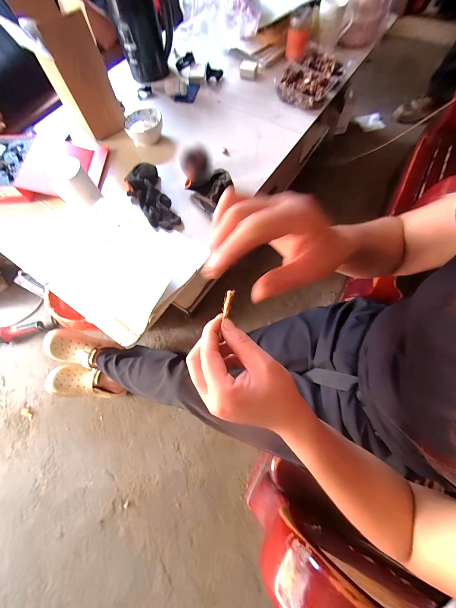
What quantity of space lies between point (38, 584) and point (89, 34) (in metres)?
1.482

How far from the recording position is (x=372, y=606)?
10.77 inches

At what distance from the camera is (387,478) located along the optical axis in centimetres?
25.4

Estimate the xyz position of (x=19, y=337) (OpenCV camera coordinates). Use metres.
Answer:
(-0.820, 0.133, 0.921)

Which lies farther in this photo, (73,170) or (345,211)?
(345,211)

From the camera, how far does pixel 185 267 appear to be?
56.2 centimetres

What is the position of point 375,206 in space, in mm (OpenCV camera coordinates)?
(1400, -927, 2216)

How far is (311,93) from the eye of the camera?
2.431 feet

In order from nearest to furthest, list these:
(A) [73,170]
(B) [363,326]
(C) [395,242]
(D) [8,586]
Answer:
(C) [395,242] < (B) [363,326] < (A) [73,170] < (D) [8,586]

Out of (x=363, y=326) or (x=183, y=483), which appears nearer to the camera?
(x=363, y=326)

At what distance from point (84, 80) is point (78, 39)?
77mm

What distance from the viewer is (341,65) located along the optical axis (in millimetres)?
785

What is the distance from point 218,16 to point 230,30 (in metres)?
0.056

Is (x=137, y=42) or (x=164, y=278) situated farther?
(x=137, y=42)

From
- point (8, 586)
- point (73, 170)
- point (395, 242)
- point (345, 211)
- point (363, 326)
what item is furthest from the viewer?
point (345, 211)

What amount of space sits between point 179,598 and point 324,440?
0.898 meters

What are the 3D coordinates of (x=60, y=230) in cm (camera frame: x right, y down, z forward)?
(-41.8, -18.4, 58.2)

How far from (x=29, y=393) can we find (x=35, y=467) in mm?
250

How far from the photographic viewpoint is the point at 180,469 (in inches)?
31.20

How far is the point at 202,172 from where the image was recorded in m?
0.584

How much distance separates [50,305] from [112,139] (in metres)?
0.540

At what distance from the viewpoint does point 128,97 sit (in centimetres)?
78.4

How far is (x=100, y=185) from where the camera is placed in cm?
71.4
